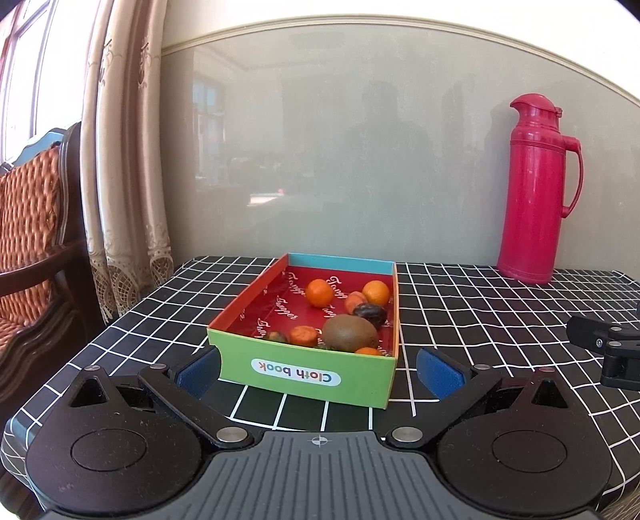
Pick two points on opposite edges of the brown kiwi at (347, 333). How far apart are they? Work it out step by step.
True span ≈ 5.5 cm
Edges: (322, 333), (377, 333)
Span in pixels = 377 − 322 = 55 px
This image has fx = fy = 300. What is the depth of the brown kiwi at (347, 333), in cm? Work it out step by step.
Depth = focal length × true span ÷ span in pixels = 300 × 5.5 ÷ 55 = 30.0 cm
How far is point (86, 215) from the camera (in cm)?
50.3
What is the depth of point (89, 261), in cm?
58.8
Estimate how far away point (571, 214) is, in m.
0.535
